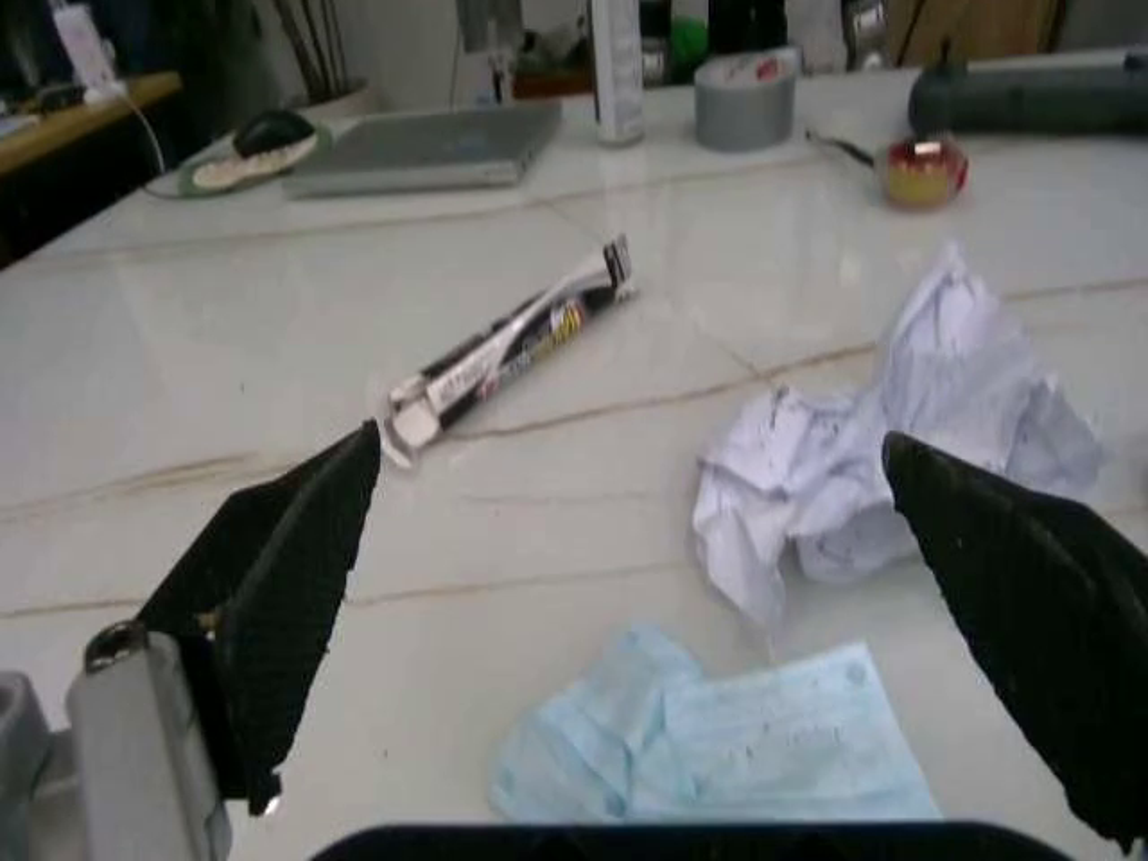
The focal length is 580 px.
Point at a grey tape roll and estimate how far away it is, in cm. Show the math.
Position in the image: (743, 90)
Endpoints: (697, 102), (793, 98)
Span in pixels = sqrt((793 - 697)^2 + (102 - 98)^2) = 96 px
Real span: about 9.4 cm
Distance from the camera = focal length * real span / span in pixels = 580 * 9.4 / 96 = 56.8 cm
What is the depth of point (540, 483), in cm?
32.4
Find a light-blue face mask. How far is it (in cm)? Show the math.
Position in the image: (643, 743)
Endpoints: (516, 725), (895, 722)
Span in pixels = sqrt((895 - 516)^2 + (725 - 722)^2) = 379 px
Real span: about 14.2 cm
Distance from the camera = focal length * real span / span in pixels = 580 * 14.2 / 379 = 21.7 cm
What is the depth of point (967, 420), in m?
0.243
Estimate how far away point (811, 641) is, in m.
0.240
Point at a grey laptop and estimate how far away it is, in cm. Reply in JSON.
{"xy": [488, 144], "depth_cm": 65.5}
